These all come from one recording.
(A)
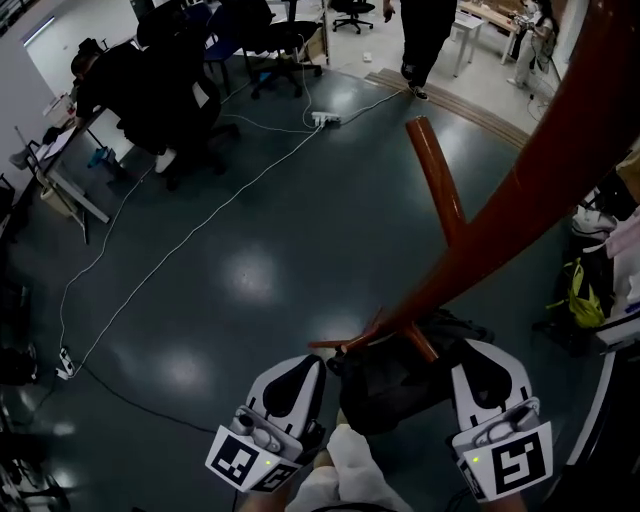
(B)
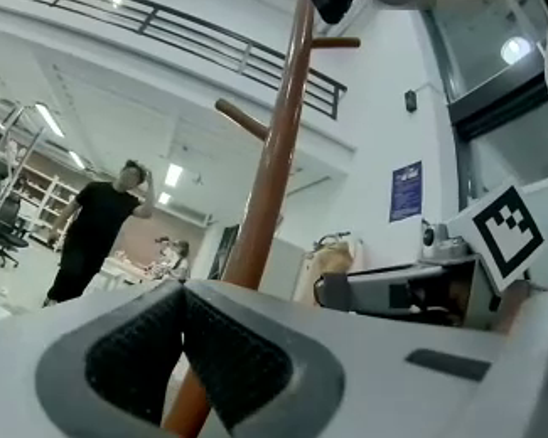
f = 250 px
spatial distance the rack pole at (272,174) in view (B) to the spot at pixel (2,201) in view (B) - 3.1 meters
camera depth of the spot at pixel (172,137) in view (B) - 3.1 meters
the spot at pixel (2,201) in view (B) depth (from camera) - 1.7 meters
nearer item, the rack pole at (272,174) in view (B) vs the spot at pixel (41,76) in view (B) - The rack pole at (272,174) in view (B)
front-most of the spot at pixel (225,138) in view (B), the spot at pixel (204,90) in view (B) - The spot at pixel (204,90) in view (B)
